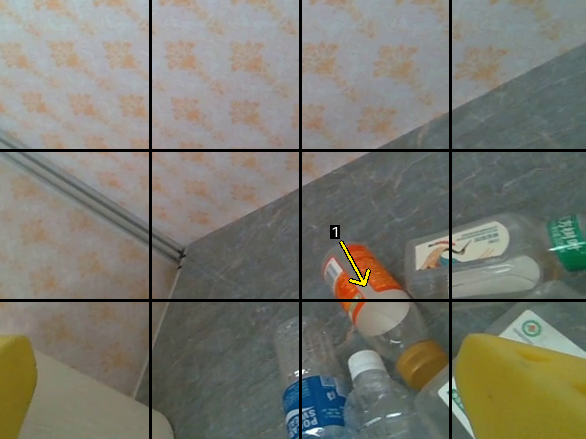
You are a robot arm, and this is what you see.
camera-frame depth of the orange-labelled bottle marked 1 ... 15.8 in.
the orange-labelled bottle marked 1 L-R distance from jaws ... 4.5 in to the right.
